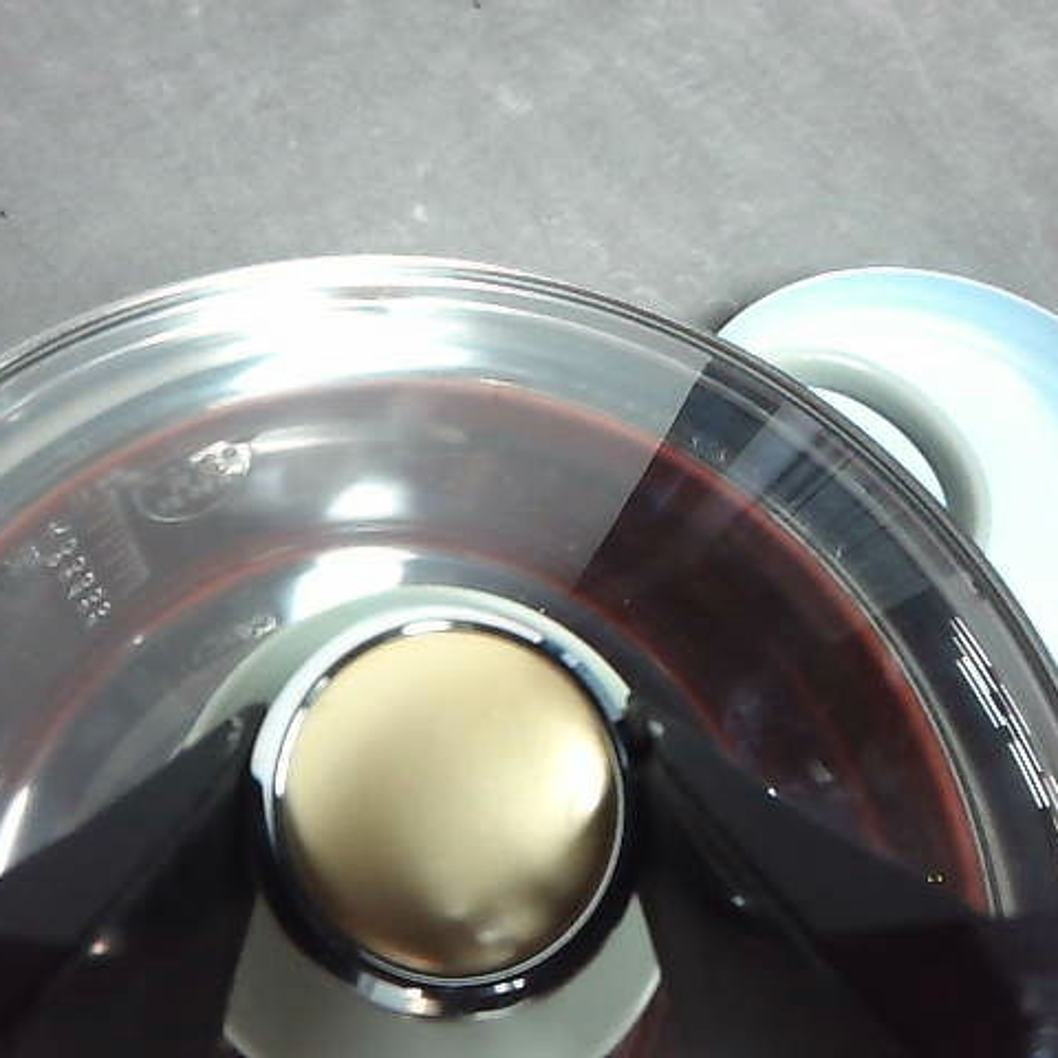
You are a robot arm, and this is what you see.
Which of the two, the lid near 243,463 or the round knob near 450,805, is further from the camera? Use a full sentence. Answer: In terms of distance to the camera, between the lid near 243,463 and the round knob near 450,805 the larger belongs to the lid.
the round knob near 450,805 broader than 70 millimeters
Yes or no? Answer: no
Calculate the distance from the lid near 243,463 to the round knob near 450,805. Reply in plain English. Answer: Straight-line distance, the lid near 243,463 to the round knob near 450,805: 126 millimeters.
